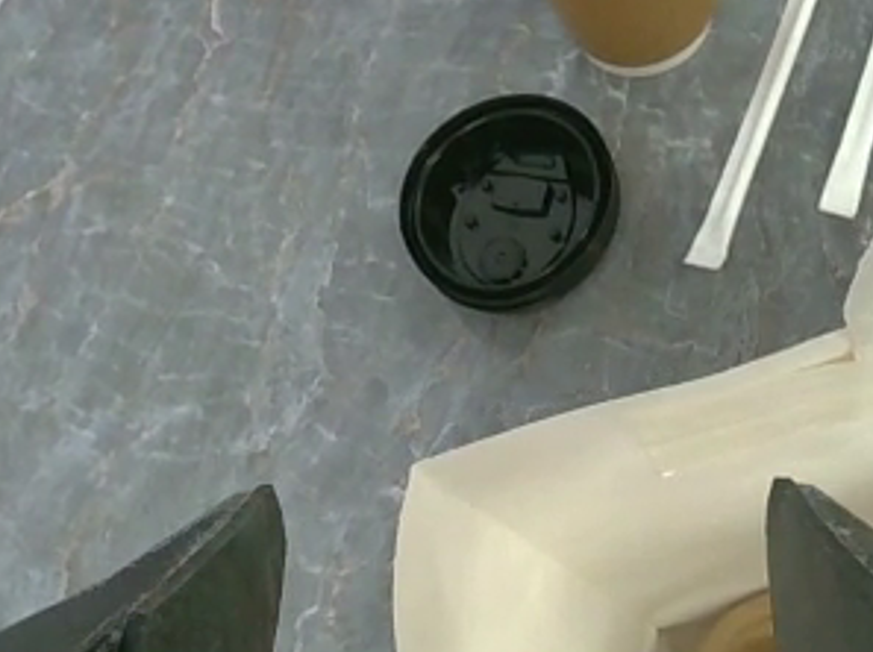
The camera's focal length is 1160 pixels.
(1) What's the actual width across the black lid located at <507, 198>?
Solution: 8.9 cm.
